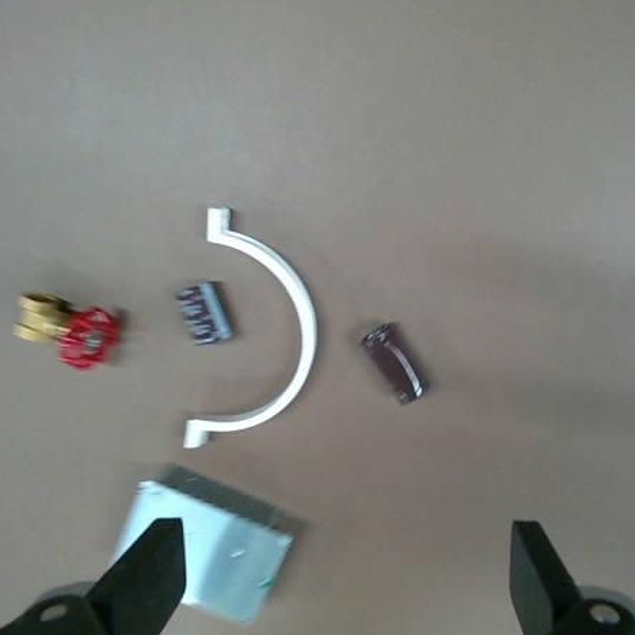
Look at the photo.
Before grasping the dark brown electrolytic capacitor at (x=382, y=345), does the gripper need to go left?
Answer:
no
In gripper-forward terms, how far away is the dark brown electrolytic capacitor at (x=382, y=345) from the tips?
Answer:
roughly 28.7 cm
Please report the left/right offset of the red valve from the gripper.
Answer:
21.7 cm left
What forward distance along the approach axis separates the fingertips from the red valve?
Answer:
roughly 26.7 cm
